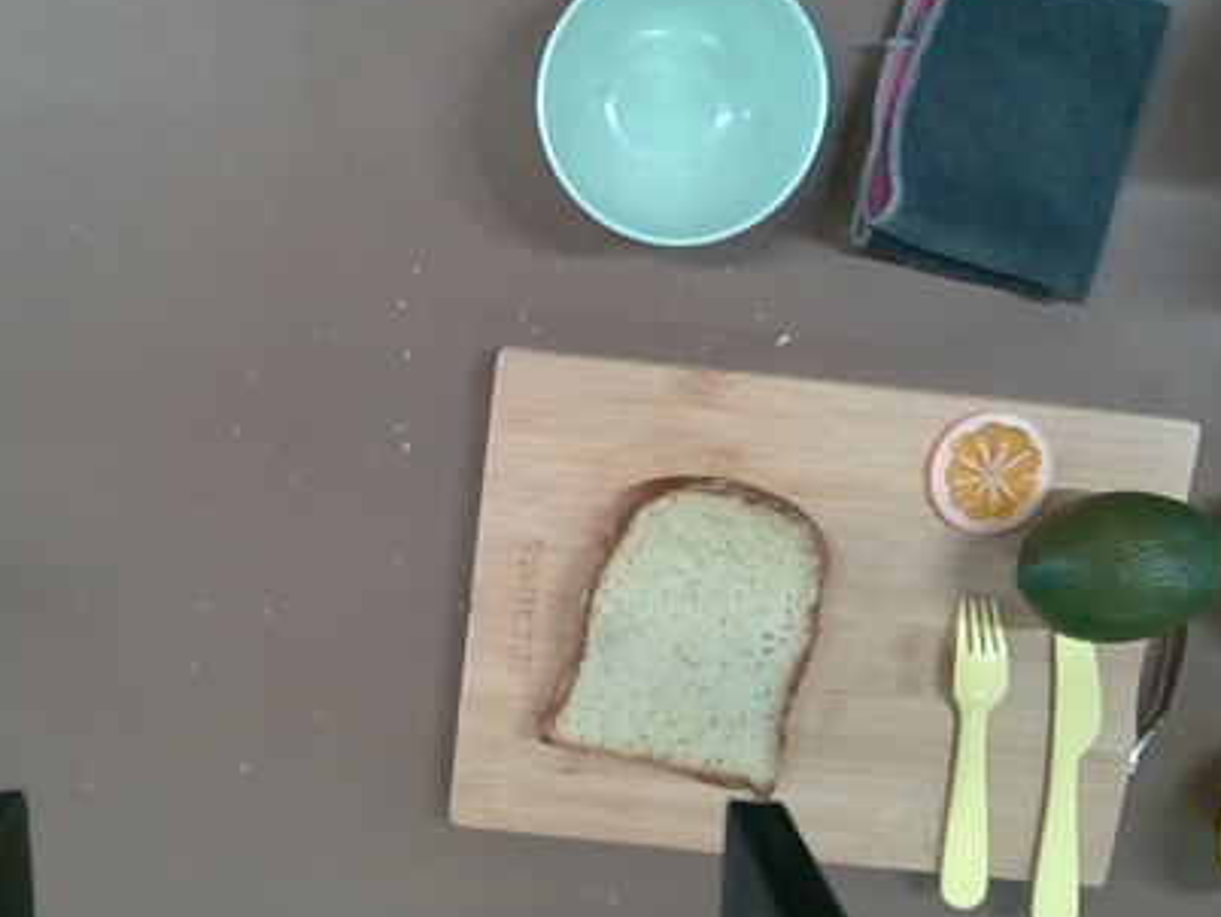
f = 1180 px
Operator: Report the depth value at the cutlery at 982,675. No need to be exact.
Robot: It's roughly 55 cm from the lens.
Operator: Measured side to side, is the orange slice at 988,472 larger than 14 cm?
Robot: No
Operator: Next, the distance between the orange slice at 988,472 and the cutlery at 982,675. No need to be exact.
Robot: The distance is about 10 cm.
